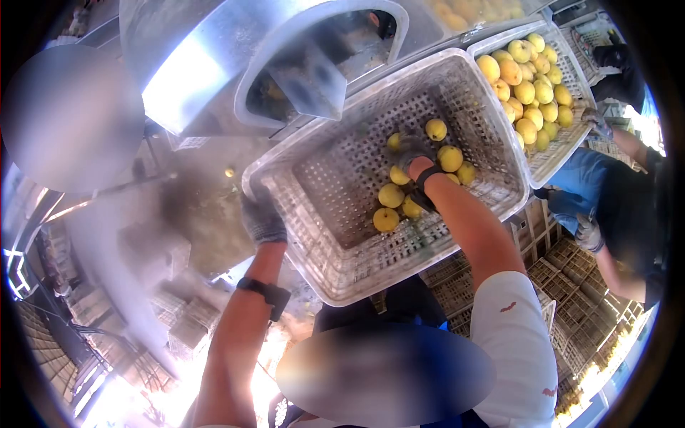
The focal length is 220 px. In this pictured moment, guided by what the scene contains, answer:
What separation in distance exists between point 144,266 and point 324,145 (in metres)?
2.54

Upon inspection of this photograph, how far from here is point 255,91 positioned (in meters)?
0.29

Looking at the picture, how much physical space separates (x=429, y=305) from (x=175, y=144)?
1814mm

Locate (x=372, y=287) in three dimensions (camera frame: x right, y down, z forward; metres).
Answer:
(0.079, 0.163, 0.452)

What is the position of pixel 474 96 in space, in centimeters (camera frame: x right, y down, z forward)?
(29.9, -25.0, 35.3)

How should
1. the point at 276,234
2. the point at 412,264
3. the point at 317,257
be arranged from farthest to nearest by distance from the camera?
1. the point at 317,257
2. the point at 412,264
3. the point at 276,234

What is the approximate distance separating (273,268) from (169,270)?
2222 millimetres

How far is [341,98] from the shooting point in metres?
0.28

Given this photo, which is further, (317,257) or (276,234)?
(317,257)

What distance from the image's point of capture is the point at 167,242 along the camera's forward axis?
172.1 cm

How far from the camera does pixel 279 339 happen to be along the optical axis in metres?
1.82

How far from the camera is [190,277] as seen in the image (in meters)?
1.84

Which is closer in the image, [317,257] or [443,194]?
[443,194]

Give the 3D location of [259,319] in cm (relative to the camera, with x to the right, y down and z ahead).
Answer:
(-12.2, 17.2, 30.8)

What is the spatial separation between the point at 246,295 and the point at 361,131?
0.52m

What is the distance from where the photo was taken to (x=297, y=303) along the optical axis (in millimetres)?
1758

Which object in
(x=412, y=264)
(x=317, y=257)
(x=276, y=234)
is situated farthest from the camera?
(x=317, y=257)

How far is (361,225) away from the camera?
700 mm

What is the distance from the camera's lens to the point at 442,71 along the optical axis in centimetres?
38.7

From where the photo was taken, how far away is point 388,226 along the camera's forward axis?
622 mm

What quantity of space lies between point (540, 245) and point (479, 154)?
68.49 inches

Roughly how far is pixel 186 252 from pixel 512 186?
2.38 m
